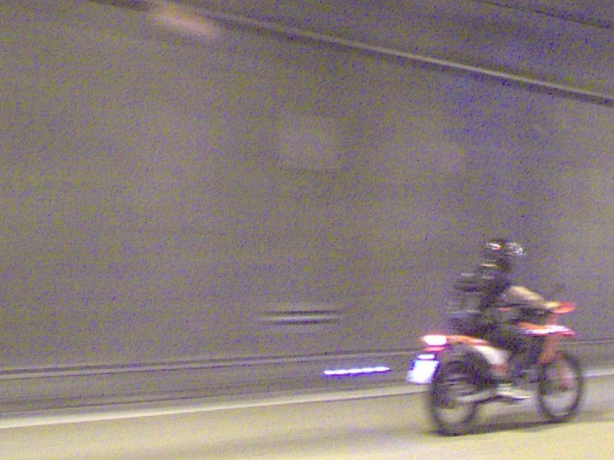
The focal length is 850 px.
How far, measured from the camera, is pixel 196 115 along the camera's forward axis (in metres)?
10.6

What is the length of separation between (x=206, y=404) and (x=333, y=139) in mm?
4616

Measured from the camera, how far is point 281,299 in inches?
448

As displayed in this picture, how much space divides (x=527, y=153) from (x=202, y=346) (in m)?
6.78

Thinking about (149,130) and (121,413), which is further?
(149,130)

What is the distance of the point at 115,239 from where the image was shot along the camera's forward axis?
9.87 meters

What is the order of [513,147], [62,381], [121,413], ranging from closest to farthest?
[121,413]
[62,381]
[513,147]

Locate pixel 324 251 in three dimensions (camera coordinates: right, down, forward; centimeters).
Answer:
(21, 29, 1184)

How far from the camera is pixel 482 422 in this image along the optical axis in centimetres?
828

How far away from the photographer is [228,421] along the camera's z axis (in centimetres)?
784

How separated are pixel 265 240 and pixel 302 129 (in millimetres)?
1579

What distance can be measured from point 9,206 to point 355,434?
4.50m

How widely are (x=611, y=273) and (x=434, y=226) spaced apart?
4.54 metres

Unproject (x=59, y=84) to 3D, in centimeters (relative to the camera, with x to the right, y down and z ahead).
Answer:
(-281, -159, 943)

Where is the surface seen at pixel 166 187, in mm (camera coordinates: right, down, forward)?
(-1743, -500, 10283)

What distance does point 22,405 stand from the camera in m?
8.06

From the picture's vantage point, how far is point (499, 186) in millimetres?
14061

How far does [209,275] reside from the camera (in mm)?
10670

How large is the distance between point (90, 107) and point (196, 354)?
10.5 ft

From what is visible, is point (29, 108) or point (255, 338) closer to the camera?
point (29, 108)

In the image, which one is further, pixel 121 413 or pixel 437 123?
pixel 437 123

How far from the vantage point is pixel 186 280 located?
34.4ft

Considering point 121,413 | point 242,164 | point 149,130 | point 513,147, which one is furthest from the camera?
point 513,147
